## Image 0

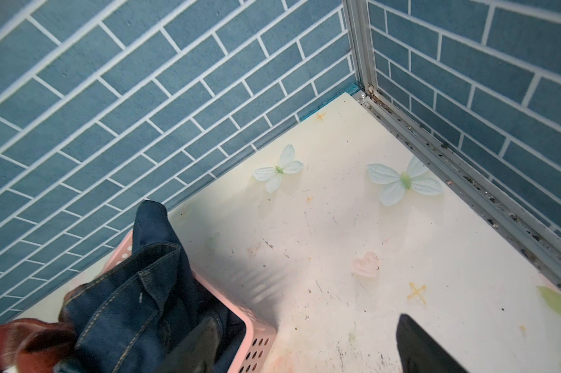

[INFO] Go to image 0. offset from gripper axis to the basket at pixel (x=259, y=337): left: 2.0 inches, down: 6.8 inches
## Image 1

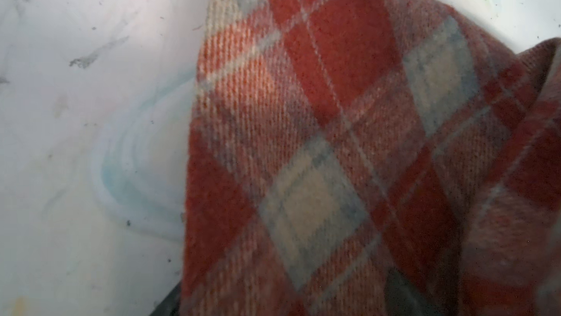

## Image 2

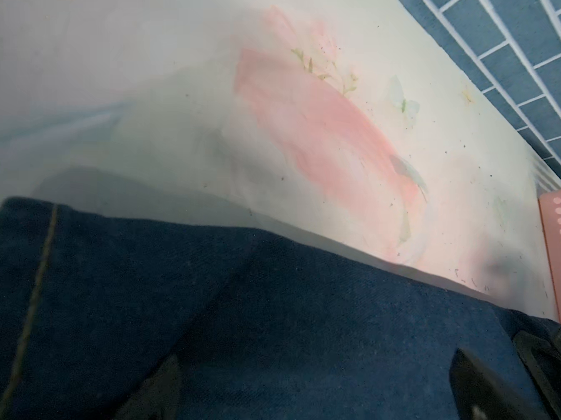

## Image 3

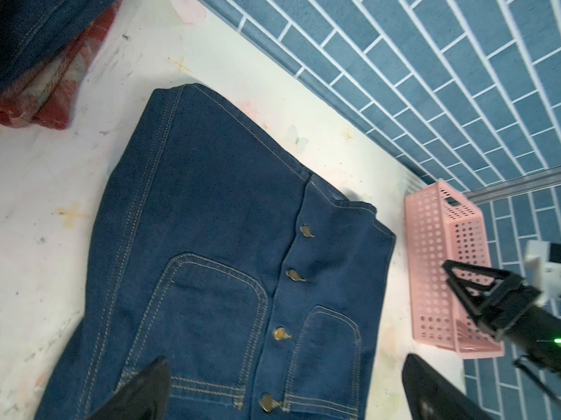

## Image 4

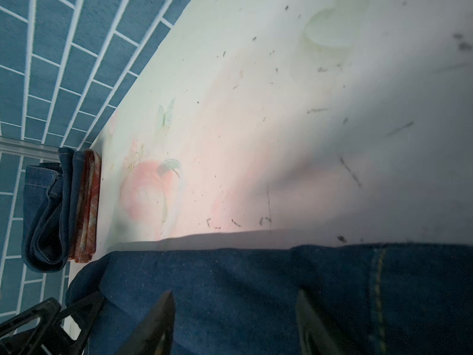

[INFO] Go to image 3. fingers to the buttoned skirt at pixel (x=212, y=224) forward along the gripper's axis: 7.6 inches
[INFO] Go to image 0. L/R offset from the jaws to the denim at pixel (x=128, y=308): left: 6.9 inches
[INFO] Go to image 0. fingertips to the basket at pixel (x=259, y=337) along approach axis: 4.2 inches
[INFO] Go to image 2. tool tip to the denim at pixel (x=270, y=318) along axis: 1.2 inches
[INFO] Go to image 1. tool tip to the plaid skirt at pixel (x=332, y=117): 2.3 inches
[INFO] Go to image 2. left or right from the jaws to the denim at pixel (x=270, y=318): left
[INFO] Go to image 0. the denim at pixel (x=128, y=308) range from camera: 8.7 inches
